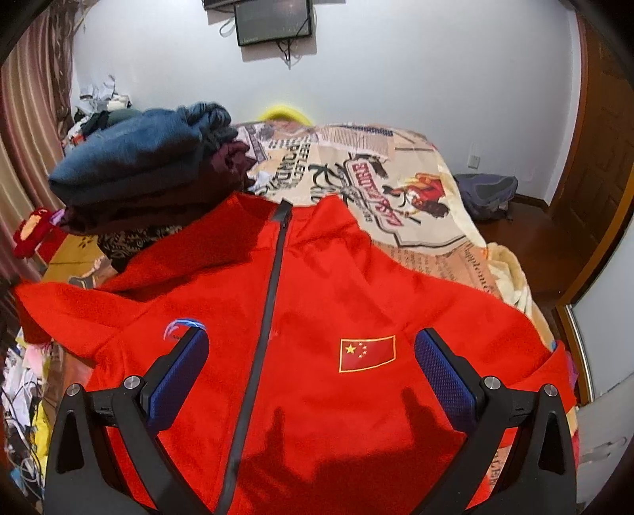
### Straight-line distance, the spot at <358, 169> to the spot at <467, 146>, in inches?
approx 47.1 in

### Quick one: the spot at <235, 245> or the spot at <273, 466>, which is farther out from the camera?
The spot at <235, 245>, I'd say.

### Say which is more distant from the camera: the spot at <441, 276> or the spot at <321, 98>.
The spot at <321, 98> is more distant.

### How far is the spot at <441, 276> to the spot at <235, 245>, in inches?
They're about 11.1 in apart.

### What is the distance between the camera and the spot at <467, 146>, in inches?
Roughly 45.8 in from the viewpoint.

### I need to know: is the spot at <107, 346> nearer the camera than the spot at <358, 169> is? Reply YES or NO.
YES

